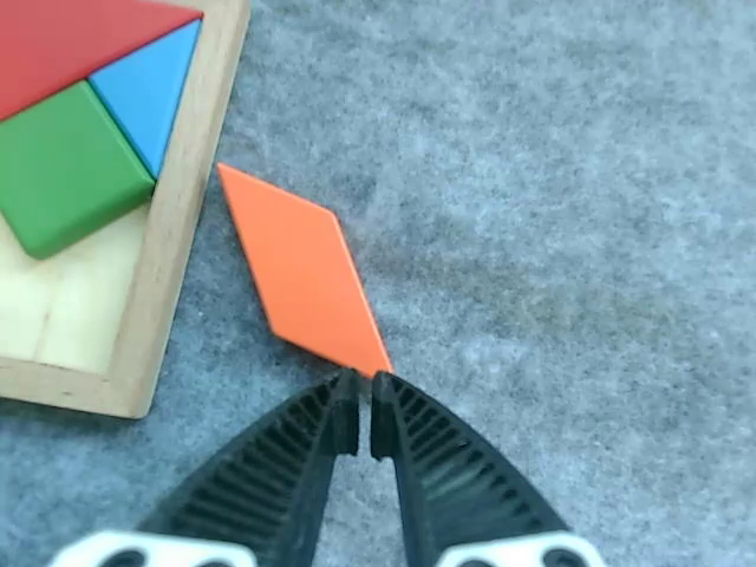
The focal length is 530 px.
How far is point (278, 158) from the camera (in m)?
0.15
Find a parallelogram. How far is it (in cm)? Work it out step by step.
Pixel: (305, 269)
Endpoints: (256, 285), (349, 251)
Apparent size = √((349 - 256)² + (285 - 251)²) = 99 px
Real size ≈ 2.5 cm
Distance from the camera = focal length × real size / apparent size = 530 × 2.5 / 99 = 13.4 cm
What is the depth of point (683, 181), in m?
0.16
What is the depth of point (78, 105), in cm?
14.1
